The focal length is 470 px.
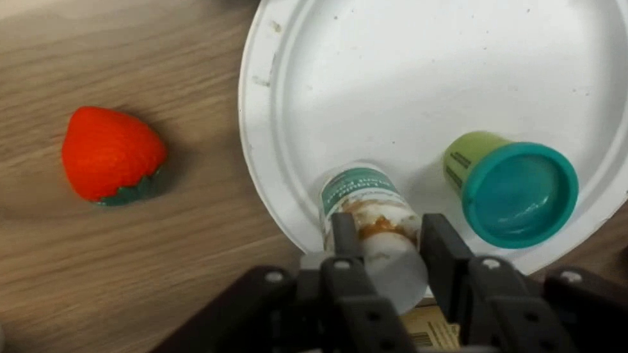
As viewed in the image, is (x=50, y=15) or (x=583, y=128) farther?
(x=583, y=128)

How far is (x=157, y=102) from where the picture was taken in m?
0.24

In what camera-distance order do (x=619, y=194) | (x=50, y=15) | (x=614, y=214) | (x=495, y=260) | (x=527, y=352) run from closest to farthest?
(x=527, y=352) < (x=495, y=260) < (x=50, y=15) < (x=619, y=194) < (x=614, y=214)

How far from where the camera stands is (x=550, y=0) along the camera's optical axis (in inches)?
9.28

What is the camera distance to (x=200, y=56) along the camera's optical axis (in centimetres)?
23.6

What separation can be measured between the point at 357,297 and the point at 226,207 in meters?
0.17

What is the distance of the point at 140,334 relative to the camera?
0.942 feet

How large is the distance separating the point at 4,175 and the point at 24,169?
0.01 metres

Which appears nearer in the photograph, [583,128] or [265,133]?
[265,133]

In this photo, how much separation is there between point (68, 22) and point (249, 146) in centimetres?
10.6

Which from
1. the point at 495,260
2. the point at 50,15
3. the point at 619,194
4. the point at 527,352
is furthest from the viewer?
the point at 619,194

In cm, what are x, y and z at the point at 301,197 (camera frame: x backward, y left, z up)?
(-25.2, 0.7, -1.2)

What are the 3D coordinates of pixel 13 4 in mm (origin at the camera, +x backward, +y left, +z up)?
(-221, 143, 82)

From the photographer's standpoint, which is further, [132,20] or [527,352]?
[132,20]

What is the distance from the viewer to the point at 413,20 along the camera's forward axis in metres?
0.24

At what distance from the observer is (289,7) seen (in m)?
0.21

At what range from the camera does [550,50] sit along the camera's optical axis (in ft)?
0.80

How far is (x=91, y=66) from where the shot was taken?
0.766 feet

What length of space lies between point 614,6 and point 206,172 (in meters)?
0.22

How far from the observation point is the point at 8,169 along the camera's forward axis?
247mm

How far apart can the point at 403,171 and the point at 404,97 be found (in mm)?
42

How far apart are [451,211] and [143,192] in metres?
0.17

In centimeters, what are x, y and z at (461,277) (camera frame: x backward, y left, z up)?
(-13.4, -4.2, -2.9)
